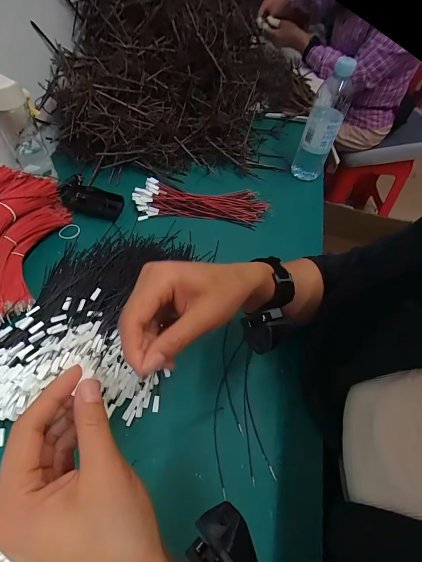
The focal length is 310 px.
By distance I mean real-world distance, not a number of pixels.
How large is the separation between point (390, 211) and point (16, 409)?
5.320ft

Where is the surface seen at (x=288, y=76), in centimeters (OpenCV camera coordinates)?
(22.7, -59.7, 90.2)

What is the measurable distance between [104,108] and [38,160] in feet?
0.539

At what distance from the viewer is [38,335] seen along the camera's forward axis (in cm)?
40.9

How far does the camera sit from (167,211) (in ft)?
1.959

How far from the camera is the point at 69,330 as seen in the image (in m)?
0.397

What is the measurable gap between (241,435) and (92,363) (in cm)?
20.2

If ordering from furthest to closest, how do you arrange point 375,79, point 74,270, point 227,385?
point 375,79 > point 74,270 > point 227,385

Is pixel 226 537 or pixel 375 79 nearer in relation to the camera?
pixel 226 537

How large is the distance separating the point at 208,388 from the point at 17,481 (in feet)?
0.895

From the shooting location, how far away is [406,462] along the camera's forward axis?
0.241 m

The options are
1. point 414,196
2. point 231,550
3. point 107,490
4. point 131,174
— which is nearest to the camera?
point 107,490

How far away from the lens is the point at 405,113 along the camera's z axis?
1.267 m

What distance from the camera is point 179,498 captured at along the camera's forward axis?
1.111 ft

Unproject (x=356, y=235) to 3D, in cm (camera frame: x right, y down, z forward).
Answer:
(62.9, -19.6, 133.4)

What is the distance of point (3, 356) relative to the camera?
0.389m

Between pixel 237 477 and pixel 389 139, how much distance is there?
1.490 meters

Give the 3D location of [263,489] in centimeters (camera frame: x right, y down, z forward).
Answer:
(6.0, 23.7, 35.0)

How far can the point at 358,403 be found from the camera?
0.295m

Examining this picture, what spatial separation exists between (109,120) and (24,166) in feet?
0.614

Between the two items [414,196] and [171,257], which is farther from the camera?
[414,196]

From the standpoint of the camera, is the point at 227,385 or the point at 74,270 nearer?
the point at 227,385

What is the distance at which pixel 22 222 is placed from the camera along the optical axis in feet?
1.572
